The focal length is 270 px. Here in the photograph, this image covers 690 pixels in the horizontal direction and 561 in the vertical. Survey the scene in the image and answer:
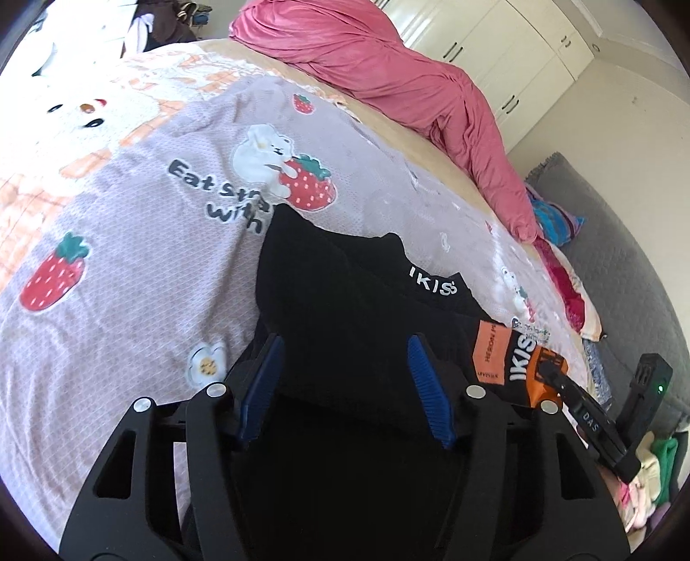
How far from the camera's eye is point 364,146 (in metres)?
0.49

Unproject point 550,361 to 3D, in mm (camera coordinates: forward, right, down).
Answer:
(210, 219, 92)

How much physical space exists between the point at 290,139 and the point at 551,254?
140.7 centimetres

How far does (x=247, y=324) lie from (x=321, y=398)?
0.08 m

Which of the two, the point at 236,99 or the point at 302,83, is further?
the point at 302,83

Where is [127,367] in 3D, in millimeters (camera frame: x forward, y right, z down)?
(117, -136, 58)

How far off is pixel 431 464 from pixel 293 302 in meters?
0.18

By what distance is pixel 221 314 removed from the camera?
0.18 m

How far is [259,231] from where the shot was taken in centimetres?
23.8

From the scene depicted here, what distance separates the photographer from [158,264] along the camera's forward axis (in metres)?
0.17

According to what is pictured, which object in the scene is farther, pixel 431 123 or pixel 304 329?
pixel 431 123

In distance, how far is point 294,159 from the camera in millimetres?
340

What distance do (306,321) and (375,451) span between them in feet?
0.37

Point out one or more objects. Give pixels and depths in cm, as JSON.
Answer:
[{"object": "cuff", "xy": [537, 387], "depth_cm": 20.4}, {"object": "sweater", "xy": [337, 302], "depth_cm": 21.5}, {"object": "pink duvet", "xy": [388, 61], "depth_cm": 75.4}]

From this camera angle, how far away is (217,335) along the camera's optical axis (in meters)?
0.17

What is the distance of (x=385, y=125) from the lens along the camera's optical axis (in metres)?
0.80

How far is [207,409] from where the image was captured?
0.06 m

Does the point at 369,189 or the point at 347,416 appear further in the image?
the point at 369,189
